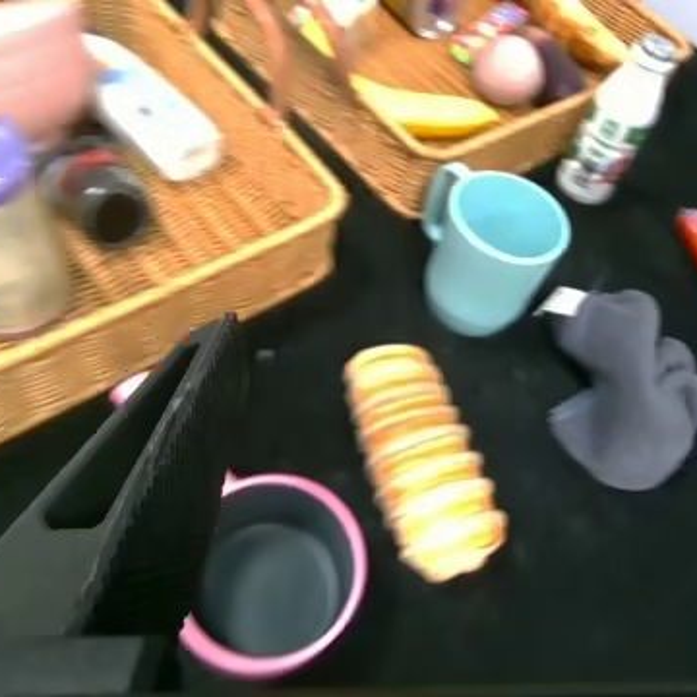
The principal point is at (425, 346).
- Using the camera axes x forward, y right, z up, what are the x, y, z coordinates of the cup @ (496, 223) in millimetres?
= (438, 50, 86)
